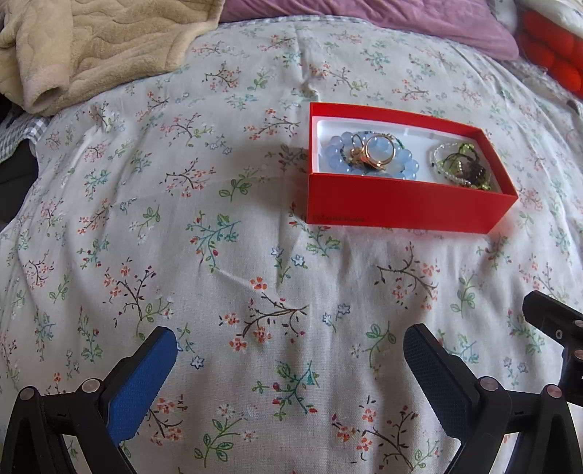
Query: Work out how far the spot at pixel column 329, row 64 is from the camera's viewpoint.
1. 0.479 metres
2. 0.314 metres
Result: 2
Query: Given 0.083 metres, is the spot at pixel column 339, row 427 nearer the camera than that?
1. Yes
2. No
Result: 2
